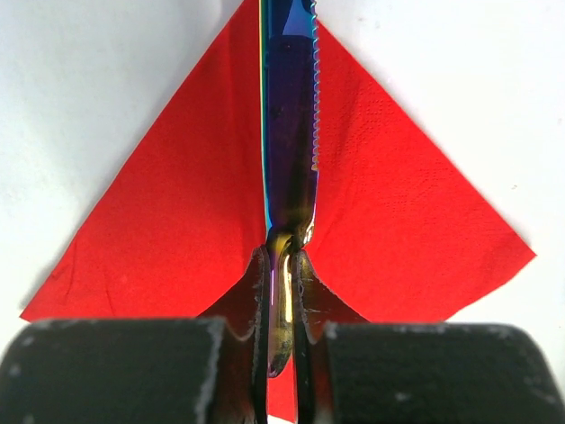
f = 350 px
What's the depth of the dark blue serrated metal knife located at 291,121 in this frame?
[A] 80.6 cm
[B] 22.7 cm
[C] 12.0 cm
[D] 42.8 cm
C
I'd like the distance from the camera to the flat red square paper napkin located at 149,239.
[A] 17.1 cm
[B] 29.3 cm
A
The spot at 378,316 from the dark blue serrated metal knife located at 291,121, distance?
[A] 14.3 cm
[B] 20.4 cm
A
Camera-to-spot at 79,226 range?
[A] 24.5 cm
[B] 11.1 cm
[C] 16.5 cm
C
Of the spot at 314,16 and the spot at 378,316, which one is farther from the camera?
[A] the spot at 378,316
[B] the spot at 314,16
A
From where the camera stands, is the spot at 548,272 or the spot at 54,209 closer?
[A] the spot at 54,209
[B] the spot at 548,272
A
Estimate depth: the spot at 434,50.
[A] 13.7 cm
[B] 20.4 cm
A
